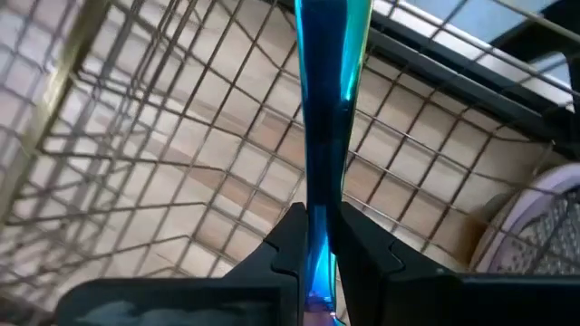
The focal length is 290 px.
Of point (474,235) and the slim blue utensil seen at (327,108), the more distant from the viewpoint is point (474,235).
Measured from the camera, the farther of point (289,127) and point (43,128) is point (289,127).
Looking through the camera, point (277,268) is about 6.0 centimetres away.
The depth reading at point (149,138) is 21.9 centimetres.
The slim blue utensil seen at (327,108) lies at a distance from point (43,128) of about 9.7 centimetres.
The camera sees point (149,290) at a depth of 3.4 centimetres.
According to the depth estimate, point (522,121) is 19.2 centimetres from the camera.
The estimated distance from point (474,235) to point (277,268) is 19.7 centimetres.
